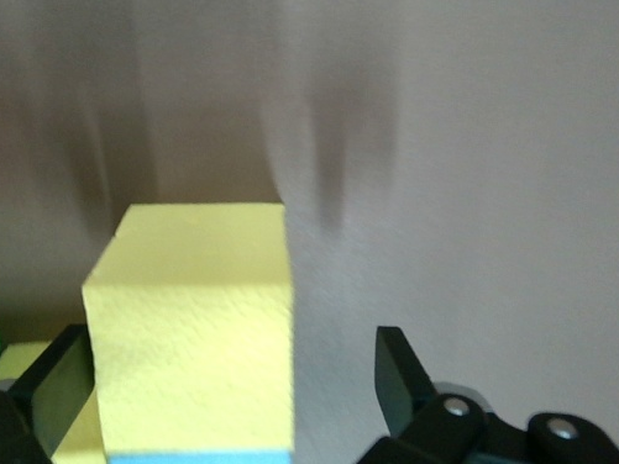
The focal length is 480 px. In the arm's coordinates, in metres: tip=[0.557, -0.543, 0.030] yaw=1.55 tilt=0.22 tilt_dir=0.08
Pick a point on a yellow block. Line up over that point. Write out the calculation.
Yellow block: pixel (193, 328)
Going straight down, the gripper lands at: (234, 354)
Error right in the image ≈ -0.010 m
Error up in the image ≈ 0.028 m
Image right, in the arm's axes = (cos(yaw), sin(yaw)) = (cos(1.55), sin(1.55)) = (0.021, 1.000)
Image up, in the arm's axes = (-sin(yaw), cos(yaw)) = (-1.000, 0.021)
Move = error right × image right + error up × image up = -0.010 × (0.021, 1.000) + 0.028 × (-1.000, 0.021) = (-0.028, -0.009) m
Goal = tip + move = (0.557, -0.543) + (-0.028, -0.009) = (0.529, -0.552) m
Length of the move = √((-0.028)² + (-0.009)²) = 0.029 m
Lined up already (within 0.02 m)? 0.029 ≥ 0.02, so no
